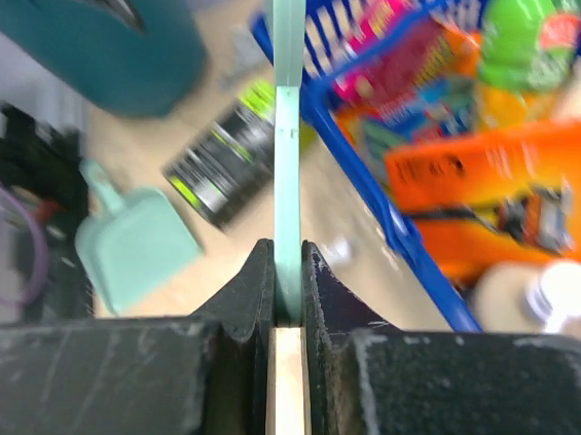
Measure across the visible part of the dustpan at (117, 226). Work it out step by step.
Actual size ≈ 13.6 cm
Opposite edges: (78, 253), (165, 196)
Size in the image = √((165 - 78)² + (253 - 196)²) = 104 px
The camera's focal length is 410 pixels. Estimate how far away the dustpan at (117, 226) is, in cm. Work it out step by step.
Distance = focal length · actual size / size in the image = 410 · 13.6 / 104 = 53.6 cm
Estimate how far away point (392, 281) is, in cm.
44.3
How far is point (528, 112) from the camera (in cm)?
30.6
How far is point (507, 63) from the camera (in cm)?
29.2
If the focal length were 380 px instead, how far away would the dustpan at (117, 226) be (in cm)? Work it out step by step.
Distance = focal length · actual size / size in the image = 380 · 13.6 / 104 = 49.7 cm
